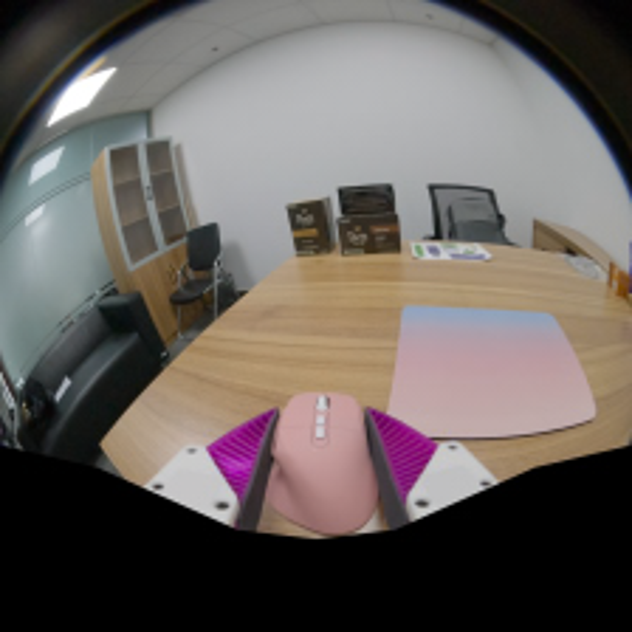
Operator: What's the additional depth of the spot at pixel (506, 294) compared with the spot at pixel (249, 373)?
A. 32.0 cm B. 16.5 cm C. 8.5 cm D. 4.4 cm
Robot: D
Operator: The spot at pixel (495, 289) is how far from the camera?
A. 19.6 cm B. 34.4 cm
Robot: B
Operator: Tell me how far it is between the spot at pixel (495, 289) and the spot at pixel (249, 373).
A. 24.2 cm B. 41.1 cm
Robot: B
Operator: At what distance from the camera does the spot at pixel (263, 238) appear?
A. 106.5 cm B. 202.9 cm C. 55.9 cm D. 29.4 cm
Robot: B
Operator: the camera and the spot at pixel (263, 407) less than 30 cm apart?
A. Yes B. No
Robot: A
